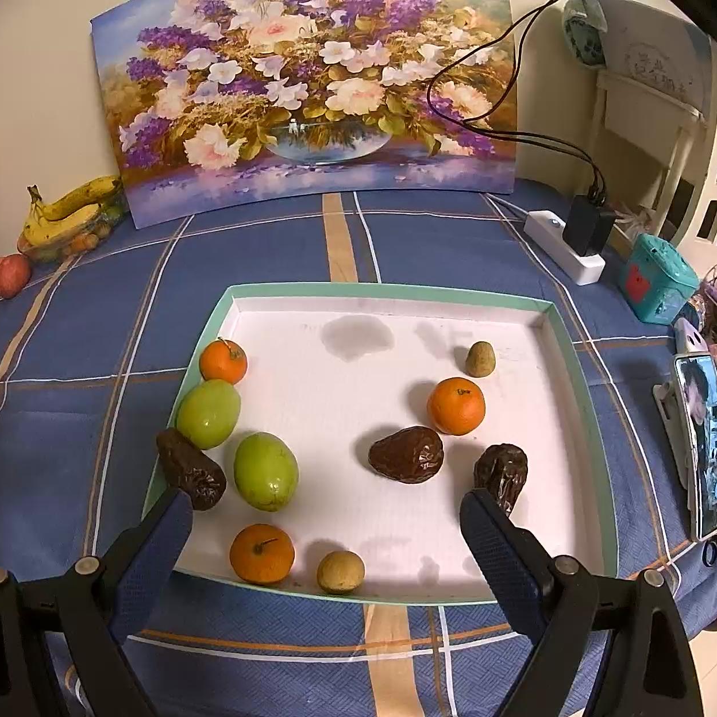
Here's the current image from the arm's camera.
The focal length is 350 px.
If both were the same real size, which would look smaller in the photo: the flower painting or the green fruit located at (266, 467)?
1: the flower painting
2: the green fruit
1: the flower painting
If a photographer sorted just the flower painting and the green fruit located at (266, 467) into near and far layers, would the flower painting go in the background or the foreground?
1: the background
2: the foreground
1: the background
If the picture were flipped upside down, would the flower painting be above the green fruit located at (266, 467)?
1: yes
2: no
2: no
If I push the flower painting from its left side, will it move away from the centre or toward the centre of the photo?
1: away from the centre
2: toward the centre
2: toward the centre
